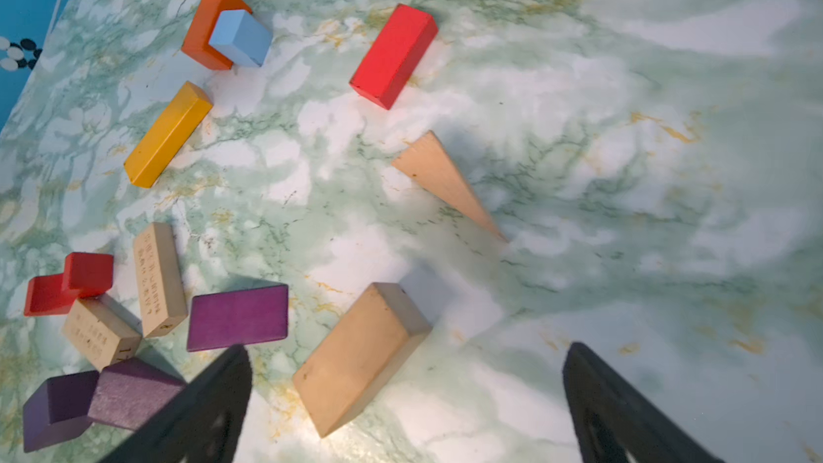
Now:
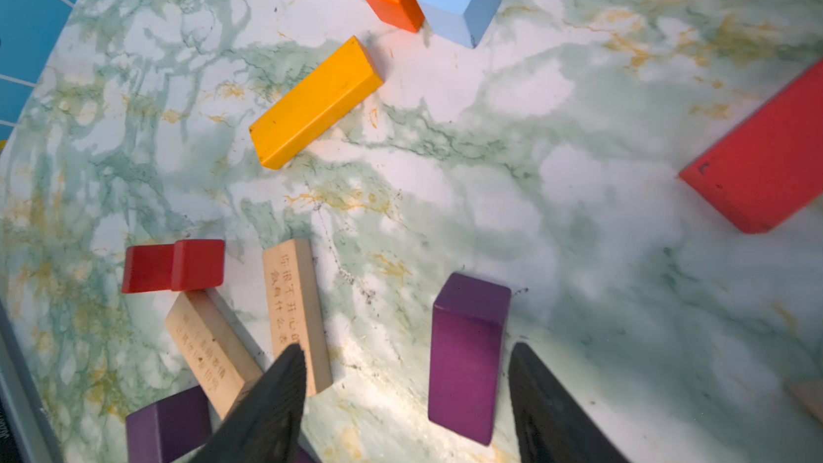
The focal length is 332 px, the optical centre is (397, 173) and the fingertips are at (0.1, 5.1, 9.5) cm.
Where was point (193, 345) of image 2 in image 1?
[83, 333]
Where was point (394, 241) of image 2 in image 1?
[223, 199]
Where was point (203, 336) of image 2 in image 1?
[90, 322]
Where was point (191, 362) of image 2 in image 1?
[83, 350]
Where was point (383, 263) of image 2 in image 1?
[217, 216]
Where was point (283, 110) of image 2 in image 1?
[145, 142]
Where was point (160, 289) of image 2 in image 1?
[60, 309]
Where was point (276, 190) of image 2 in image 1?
[148, 202]
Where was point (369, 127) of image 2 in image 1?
[205, 135]
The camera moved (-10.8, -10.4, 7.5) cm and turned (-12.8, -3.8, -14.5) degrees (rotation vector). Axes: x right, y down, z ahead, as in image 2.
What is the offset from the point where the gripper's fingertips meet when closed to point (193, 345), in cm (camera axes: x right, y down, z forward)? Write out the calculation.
In image 1: (83, 333)
Lens distortion: small
Corrected for the turn = (83, 333) rotated by (12.8, 3.8, 14.5) degrees = (119, 174)
Disparity in y = 174 - 345 = -171 px
Pixels from centre = 174 - 173 = 1 px
Depth = (focal length * move down - pixels from centre * move ahead) / disparity = (332 * (-10.4) - 1 * 7.5) / (-171) = (-3452.8 - 7.5) / (-171) = -3460.3 / (-171) = 20.2 cm
Right of the camera: about -12.5 cm
Down from the camera: about 9.8 cm
Offset = (right, down, depth) - fingertips = (-12.5, 9.8, 20.2) - (0.1, 5.1, 9.5) = (-12.6, 4.7, 10.7) cm
Is that point where the fingertips would close? no
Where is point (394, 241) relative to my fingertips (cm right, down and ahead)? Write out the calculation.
In image 1: (223, 199)
Lens distortion: small
Corrected for the turn = (223, 199) rotated by (12.8, 3.8, 14.5) degrees = (255, 84)
Disparity in y = 84 - 241 = -157 px
Pixels from centre = 84 - 173 = -89 px
Depth = (focal length * move down - pixels from centre * move ahead) / disparity = (332 * (-10.4) - (-89) * 7.5) / (-157) = (-3452.8 - (-667.5)) / (-157) = -2785.3 / (-157) = 17.7 cm
Right of the camera: about -0.1 cm
Down from the camera: about 3.4 cm
Offset = (right, down, depth) - fingertips = (-0.1, 3.4, 17.7) - (0.1, 5.1, 9.5) = (-0.2, -1.7, 8.2) cm
Is that point where the fingertips would close? no
